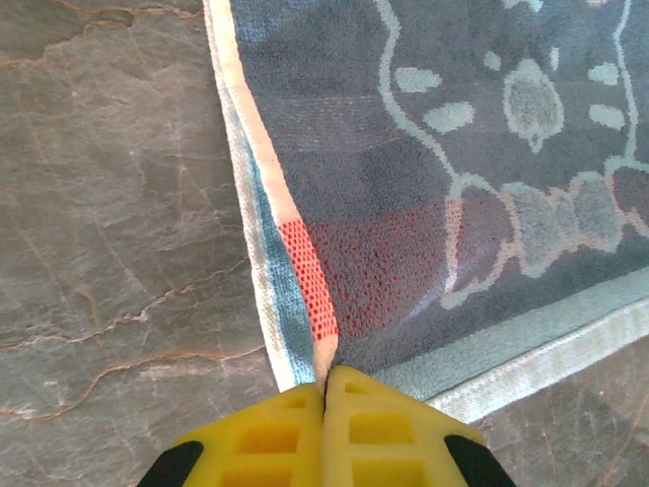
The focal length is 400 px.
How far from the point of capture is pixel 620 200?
195mm

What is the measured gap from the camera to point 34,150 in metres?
0.107

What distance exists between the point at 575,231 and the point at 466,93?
0.275 ft

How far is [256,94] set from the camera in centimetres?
12.8

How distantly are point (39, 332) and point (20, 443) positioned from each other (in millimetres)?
33

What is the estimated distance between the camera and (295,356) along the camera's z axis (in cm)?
13.2

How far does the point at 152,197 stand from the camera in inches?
4.75

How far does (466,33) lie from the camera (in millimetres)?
159

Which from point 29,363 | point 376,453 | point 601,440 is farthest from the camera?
point 601,440

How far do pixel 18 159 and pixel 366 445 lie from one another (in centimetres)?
11.2

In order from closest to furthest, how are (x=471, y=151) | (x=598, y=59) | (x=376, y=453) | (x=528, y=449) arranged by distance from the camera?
1. (x=376, y=453)
2. (x=471, y=151)
3. (x=598, y=59)
4. (x=528, y=449)

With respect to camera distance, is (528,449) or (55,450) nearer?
(55,450)

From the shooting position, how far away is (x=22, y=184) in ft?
0.349

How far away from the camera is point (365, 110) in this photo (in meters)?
0.143

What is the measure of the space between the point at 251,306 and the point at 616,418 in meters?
0.254

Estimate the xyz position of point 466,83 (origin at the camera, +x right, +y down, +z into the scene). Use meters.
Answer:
(0.059, -0.065, 0.160)

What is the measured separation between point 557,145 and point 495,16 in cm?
6.3

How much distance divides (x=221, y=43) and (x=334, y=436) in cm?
11.4

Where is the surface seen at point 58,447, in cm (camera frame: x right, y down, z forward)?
(-7.8, 6.1, 11.8)

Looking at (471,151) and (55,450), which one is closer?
(55,450)

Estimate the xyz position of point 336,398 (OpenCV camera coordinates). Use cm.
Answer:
(0.3, 2.9, 7.5)

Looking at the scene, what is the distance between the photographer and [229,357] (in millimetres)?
137

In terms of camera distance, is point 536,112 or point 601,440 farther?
point 601,440
